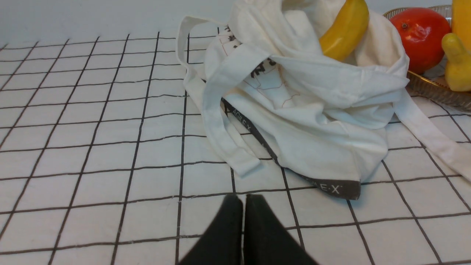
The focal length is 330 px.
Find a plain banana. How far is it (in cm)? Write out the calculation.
Pixel: (342, 37)
Endpoints: (334, 20), (361, 39)
Apparent size = sqrt((361 - 334)**2 + (39 - 20)**2) = 33 px
True size ~ 3.5 cm
Depth = focal length * true size / apparent size = 330 * 3.5 / 33 = 35.0 cm
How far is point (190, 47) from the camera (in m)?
0.480
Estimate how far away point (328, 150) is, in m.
0.299
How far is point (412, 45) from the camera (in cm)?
36.6
